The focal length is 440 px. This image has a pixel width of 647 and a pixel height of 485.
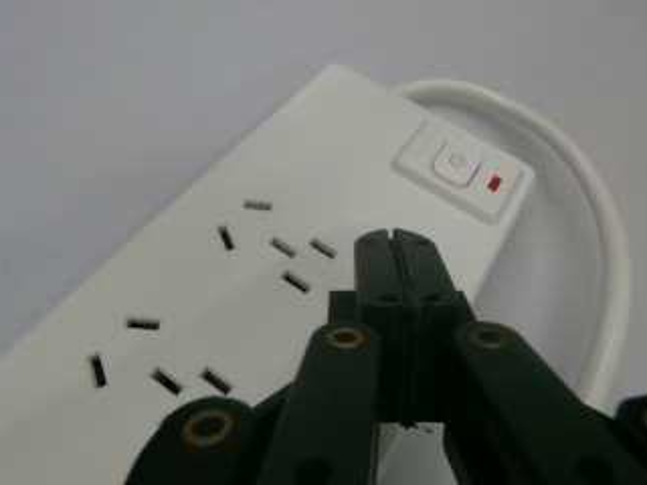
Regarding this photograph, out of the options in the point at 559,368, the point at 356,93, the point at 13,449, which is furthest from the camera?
the point at 356,93

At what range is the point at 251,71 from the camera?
0.19 meters

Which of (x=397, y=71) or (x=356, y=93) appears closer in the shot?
(x=356, y=93)

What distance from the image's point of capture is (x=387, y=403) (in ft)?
0.26

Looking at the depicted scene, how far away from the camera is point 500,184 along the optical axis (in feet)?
0.45

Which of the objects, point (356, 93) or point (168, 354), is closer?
point (168, 354)

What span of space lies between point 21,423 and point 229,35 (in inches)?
6.79

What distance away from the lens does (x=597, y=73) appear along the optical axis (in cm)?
21.4

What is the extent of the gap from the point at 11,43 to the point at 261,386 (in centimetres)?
18.4

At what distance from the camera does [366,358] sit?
0.07m

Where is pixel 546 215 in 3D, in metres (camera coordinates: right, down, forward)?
(0.087, -0.011, 0.166)

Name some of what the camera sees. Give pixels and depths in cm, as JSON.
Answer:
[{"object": "red light", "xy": [494, 184], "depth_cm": 13.8}, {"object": "power strip", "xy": [221, 294], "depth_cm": 11.4}]

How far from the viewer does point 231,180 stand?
0.13 metres

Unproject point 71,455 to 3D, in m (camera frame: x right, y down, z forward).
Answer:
(-0.052, 0.044, 0.093)

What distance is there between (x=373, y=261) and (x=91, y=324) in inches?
2.73

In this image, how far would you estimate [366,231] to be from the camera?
0.417 feet

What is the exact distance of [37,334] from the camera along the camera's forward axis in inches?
4.14

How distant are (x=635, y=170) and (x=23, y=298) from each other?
0.23 m
